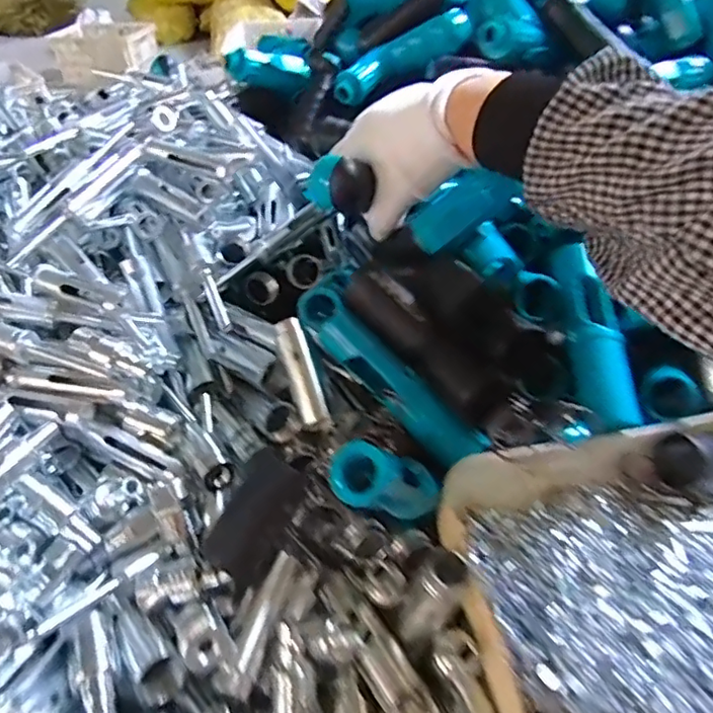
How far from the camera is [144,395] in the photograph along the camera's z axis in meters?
0.377

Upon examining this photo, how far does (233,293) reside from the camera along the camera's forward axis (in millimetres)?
431

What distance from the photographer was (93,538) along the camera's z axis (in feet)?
1.110

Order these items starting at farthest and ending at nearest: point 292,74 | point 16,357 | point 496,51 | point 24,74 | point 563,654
point 24,74
point 292,74
point 496,51
point 16,357
point 563,654

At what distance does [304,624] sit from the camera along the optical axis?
320mm

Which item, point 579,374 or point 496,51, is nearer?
point 579,374

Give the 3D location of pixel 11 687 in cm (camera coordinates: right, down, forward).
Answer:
(-15.8, 15.1, 28.7)

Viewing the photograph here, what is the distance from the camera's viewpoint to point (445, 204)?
38.0cm

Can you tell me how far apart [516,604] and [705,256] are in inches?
8.07

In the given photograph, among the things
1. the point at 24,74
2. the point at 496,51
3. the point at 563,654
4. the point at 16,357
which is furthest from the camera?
the point at 24,74

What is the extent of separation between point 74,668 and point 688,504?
0.357 meters

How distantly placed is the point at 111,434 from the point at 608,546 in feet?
0.991

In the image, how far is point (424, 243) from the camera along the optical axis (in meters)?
0.378

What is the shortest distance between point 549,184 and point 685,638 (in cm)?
23.9

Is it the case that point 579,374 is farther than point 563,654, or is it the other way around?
point 579,374

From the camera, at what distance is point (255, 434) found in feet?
1.259

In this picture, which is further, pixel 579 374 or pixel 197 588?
pixel 579 374

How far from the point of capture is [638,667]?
298 mm

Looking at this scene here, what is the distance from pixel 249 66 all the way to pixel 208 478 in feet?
1.400

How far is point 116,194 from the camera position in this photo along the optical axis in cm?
43.7

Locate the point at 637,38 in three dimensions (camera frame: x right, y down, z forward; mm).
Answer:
(266, -301, 538)

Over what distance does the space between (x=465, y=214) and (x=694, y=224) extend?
0.163 meters

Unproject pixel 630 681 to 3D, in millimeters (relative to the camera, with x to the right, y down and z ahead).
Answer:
(129, 152, 292)
